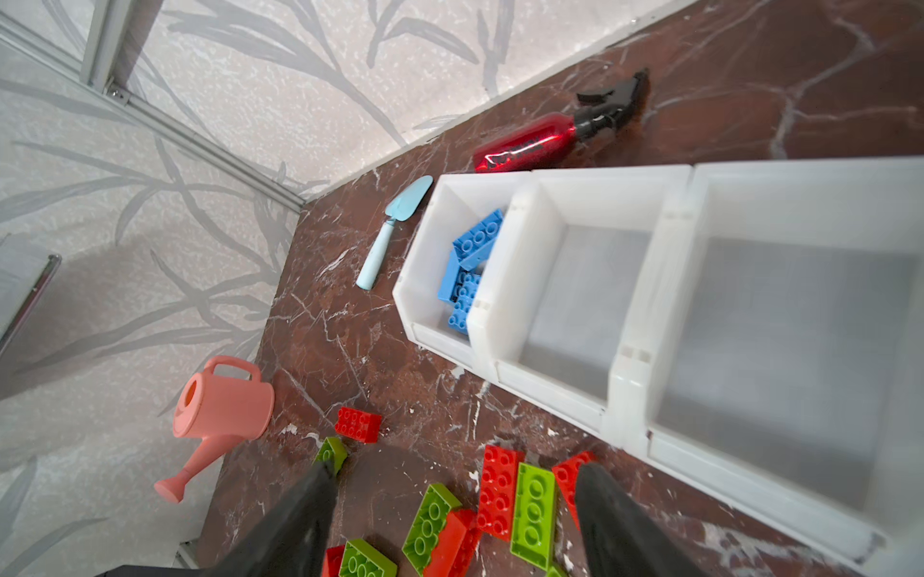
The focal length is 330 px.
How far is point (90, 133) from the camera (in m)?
0.59
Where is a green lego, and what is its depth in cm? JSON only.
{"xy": [537, 489], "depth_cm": 27.1}
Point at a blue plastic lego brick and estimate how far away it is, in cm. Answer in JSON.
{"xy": [454, 271], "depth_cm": 37.6}
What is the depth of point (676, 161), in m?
0.30
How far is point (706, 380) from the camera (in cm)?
23.2
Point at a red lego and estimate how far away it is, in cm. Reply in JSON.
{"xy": [502, 461], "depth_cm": 28.3}
